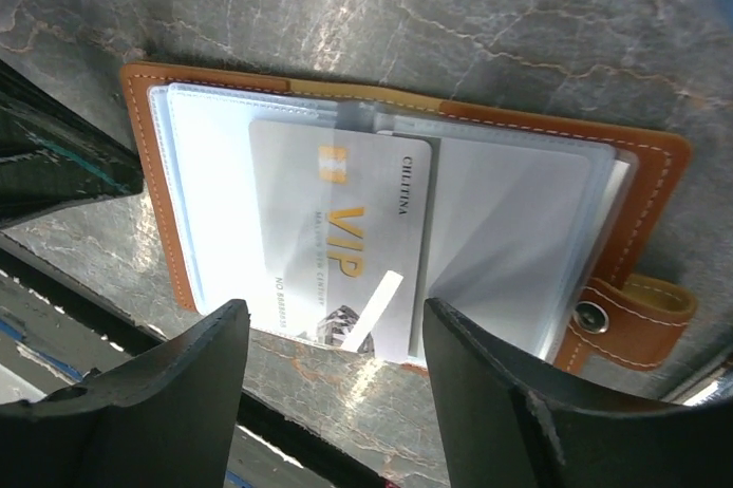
(1) When the brown leather wallet and the pale credit card near x=340, y=179 are slid together sideways, which edge of the pale credit card near x=340, y=179 makes contact, right or left?
Solution: Right.
(2) With columns numbered from the right edge, is the column shift that would bring the brown leather wallet to the centre positive or negative?
Solution: Positive.
